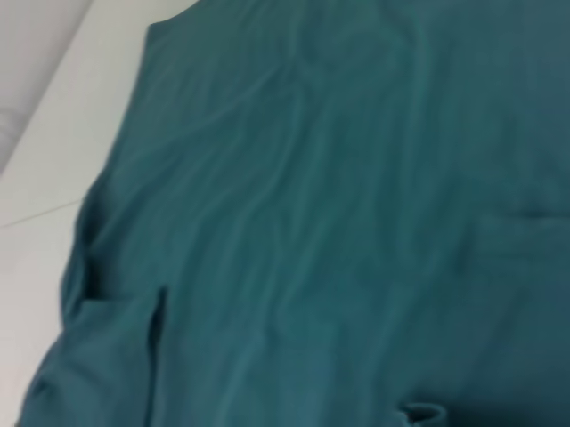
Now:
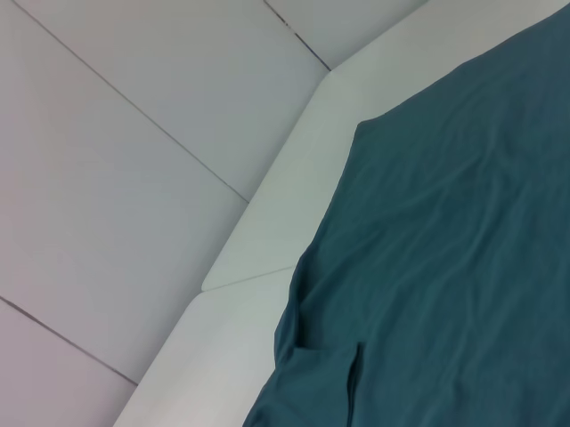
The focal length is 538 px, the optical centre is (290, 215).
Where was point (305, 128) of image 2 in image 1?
[88, 30]
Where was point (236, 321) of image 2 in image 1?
[15, 270]
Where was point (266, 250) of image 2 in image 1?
[48, 181]
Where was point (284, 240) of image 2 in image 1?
[69, 168]
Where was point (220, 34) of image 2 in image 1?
out of view
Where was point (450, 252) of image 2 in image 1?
[255, 176]
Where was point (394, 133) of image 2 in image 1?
[190, 37]
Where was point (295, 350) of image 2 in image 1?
[84, 303]
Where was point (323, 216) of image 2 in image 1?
[114, 138]
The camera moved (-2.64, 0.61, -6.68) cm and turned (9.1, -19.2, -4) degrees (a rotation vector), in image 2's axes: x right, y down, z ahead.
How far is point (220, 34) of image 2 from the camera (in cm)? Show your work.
Same point in image 1: out of view, so can't triangulate
Estimated depth ~ 108.4 cm
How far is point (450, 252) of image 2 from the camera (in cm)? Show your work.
Same point in image 1: (255, 176)
Lens distortion: small
Without the rotation = (255, 176) rotated by (-9.1, 19.2, 4) degrees = (439, 267)
Shift in y = 267 - 252 = 15 px
Pixels from centre = 267 - 215 = 52 px
Depth = (focal length * move down - pixels from centre * move ahead) / shift = (538 * 0.61 - 52 * (-6.68)) / 15 = (328.18 - (-347.36)) / 15 = 675.54 / 15 = 45.0 cm
